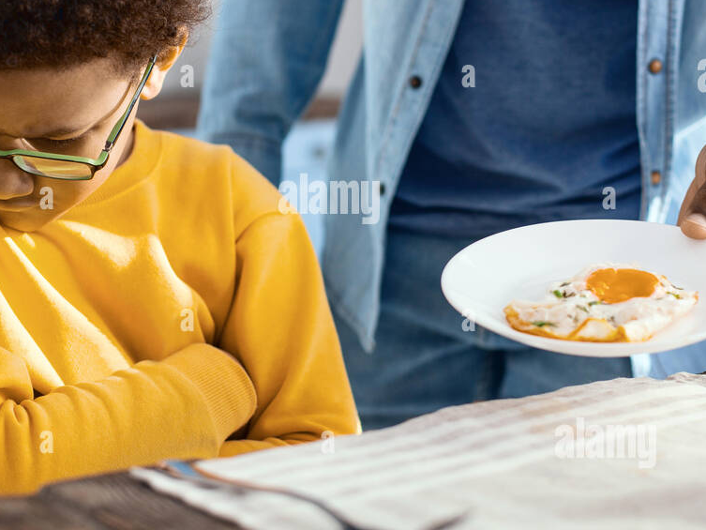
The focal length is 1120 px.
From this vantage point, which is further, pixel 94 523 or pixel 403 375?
pixel 403 375

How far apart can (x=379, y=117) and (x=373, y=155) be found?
0.16 feet

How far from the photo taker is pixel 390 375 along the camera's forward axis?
1464mm

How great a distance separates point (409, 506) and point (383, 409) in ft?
2.95

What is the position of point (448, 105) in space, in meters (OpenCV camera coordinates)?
(0.12, -0.20, 1.42)

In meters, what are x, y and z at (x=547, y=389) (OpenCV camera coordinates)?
(0.23, 0.15, 1.33)

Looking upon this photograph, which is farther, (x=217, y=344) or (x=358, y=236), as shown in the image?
(x=358, y=236)

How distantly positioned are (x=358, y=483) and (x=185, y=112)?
2.49m

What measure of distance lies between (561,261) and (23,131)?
47 centimetres

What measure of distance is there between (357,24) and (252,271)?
124 inches

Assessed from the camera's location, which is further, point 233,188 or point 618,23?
point 618,23

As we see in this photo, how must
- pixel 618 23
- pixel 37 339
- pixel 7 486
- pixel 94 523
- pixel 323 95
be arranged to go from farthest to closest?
pixel 323 95, pixel 618 23, pixel 37 339, pixel 7 486, pixel 94 523

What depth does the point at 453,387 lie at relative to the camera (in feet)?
4.71

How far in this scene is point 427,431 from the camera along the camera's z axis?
71cm

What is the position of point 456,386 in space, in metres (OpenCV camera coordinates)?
(0.13, 0.15, 1.44)

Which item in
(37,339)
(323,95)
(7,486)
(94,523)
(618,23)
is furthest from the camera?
(323,95)

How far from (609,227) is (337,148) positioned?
651 millimetres

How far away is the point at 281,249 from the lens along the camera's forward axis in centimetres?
107

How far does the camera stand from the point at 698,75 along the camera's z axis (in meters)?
1.35

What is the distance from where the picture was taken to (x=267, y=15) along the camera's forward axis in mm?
1492

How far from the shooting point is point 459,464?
0.65m

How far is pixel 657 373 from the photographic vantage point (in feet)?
4.42

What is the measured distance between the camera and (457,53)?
1404 mm
